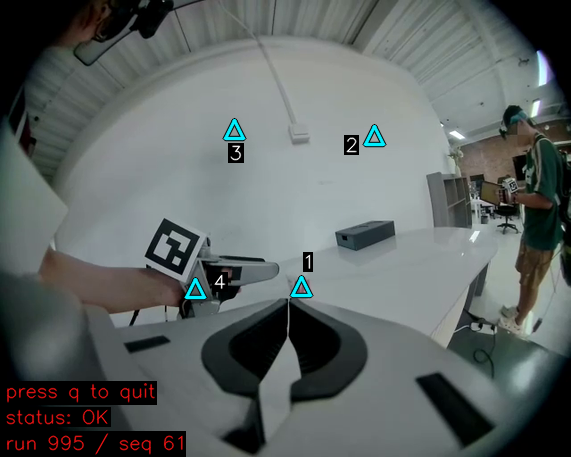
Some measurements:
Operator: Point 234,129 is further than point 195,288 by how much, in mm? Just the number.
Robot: 412
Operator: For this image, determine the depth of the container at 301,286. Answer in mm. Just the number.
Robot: 277
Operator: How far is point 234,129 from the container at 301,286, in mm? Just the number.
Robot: 742
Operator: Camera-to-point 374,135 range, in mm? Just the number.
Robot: 653
